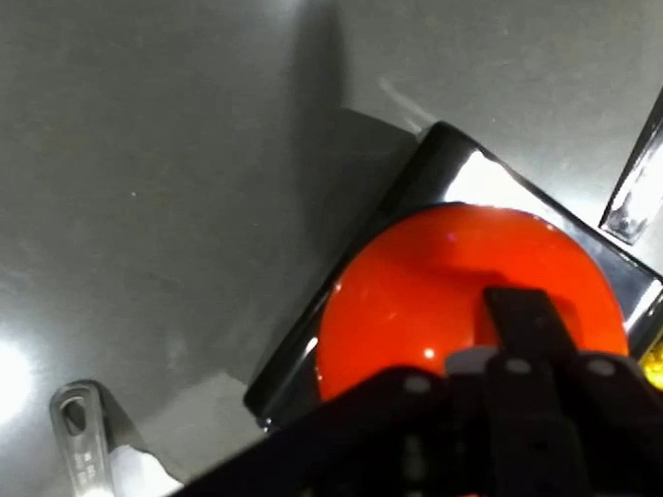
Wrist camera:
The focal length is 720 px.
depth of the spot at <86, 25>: 287 millimetres
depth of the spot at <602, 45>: 281 millimetres
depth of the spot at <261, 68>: 287 millimetres
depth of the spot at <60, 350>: 300 millimetres
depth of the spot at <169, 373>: 300 millimetres
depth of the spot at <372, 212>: 291 millimetres
